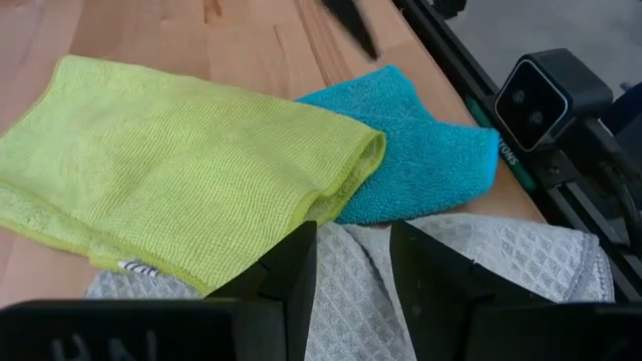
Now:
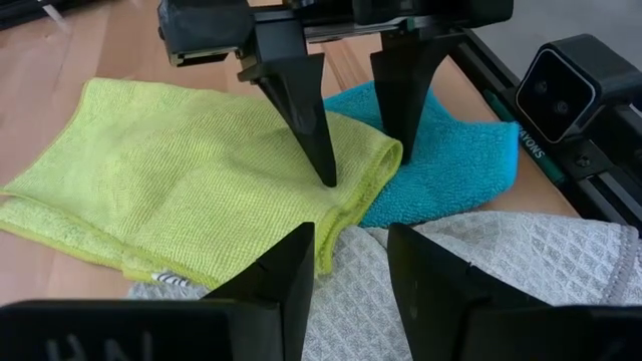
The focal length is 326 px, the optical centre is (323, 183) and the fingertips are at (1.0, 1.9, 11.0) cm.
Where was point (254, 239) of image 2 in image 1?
[230, 232]
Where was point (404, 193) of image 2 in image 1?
[384, 190]
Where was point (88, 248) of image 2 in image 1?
[53, 232]
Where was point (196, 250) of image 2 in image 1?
[168, 239]
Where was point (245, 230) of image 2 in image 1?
[221, 222]
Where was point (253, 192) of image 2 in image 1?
[231, 183]
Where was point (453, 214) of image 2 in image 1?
[430, 214]
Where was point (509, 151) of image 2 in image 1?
[489, 157]
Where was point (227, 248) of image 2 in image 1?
[201, 240]
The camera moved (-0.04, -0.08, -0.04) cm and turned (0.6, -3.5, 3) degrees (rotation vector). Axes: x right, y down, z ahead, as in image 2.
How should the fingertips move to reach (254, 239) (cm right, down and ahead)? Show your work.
In image 1: (230, 232)
Lens distortion: small
With the camera's turn undone = (230, 232) rotated by (-0.6, 3.5, -3) degrees = (254, 239)
Disparity in x = 254 - 254 = 0 px, too small to triangulate
Depth ~ 14.4 cm
Right of the camera = (x - centre x) * depth / focal length = (254 - 323) * 14.4 / 326 = -3.0 cm
Down from the camera = (y - centre y) * depth / focal length = (239 - 183) * 14.4 / 326 = 2.5 cm
Offset = (right, down, depth) - fingertips = (-3.0, 2.5, 14.4) - (1.0, 1.9, 11.0) = (-4.0, 0.6, 3.4) cm
Between the fingers? no
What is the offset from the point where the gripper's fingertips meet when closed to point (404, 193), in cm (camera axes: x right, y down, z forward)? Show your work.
In image 1: (384, 190)
Lens distortion: small
With the camera's turn undone = (384, 190) rotated by (-0.6, 3.5, -3) degrees = (405, 190)
Disparity in y = 190 - 193 = -3 px, too small to triangulate
Depth ~ 19.2 cm
Right of the camera = (x - centre x) * depth / focal length = (404 - 323) * 19.2 / 326 = 4.8 cm
Down from the camera = (y - centre y) * depth / focal length = (193 - 183) * 19.2 / 326 = 0.6 cm
Offset = (right, down, depth) - fingertips = (4.8, 0.6, 19.2) - (1.0, 1.9, 11.0) = (3.8, -1.3, 8.2) cm
Between the fingers? no
